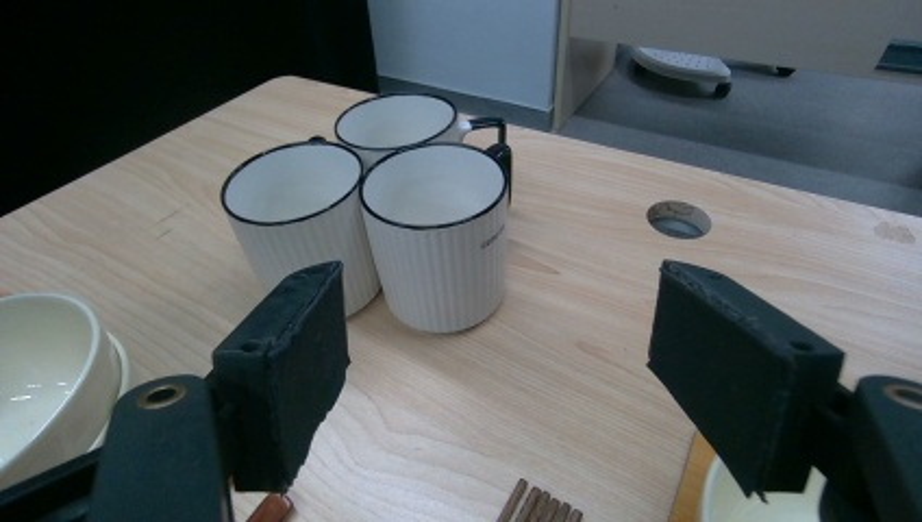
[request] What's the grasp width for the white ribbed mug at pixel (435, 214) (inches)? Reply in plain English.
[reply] About 3.1 inches, judging by the image.
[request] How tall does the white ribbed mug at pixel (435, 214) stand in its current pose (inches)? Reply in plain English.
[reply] I'd say 3.8 inches.
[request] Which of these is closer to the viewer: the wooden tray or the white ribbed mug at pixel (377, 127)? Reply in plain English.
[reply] Closer: the wooden tray
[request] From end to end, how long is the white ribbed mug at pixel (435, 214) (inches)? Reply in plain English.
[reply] It comes to about 4.7 inches.
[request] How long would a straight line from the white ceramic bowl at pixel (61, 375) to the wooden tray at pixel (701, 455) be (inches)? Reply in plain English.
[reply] Roughly 13.4 inches.
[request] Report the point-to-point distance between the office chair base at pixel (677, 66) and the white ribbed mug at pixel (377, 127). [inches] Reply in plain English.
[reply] The distance is about 67.8 inches.
